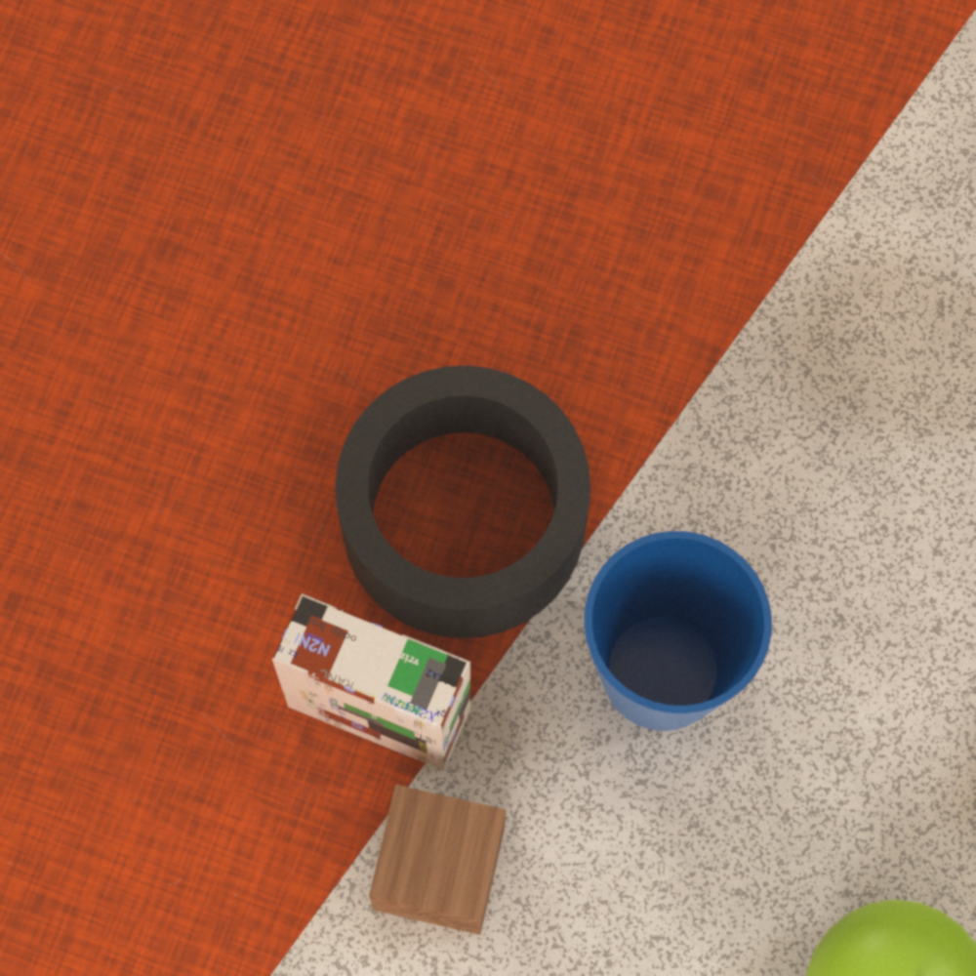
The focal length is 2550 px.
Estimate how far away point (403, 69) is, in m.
1.124
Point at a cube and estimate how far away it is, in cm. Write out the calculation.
Position in the image: (437, 859)
Endpoints: (423, 922), (451, 797)
Size in pixels = √((451 - 423)² + (922 - 797)²) = 128 px
Real size ≈ 5.2 cm
Depth = focal length × real size / size in pixels = 2550 × 5.2 / 128 = 103.6 cm
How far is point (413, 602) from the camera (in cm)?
100.7
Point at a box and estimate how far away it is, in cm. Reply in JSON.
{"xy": [373, 681], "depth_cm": 95.4}
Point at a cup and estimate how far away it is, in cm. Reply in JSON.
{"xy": [675, 628], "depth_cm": 104.6}
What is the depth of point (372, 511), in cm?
105.9
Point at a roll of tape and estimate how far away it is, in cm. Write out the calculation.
Position in the image: (445, 414)
Endpoints: (462, 365), (462, 637)
Size in pixels = 637 - 365 = 272 px
Real size ≈ 11.1 cm
Depth = focal length × real size / size in pixels = 2550 × 11.1 / 272 = 104.1 cm
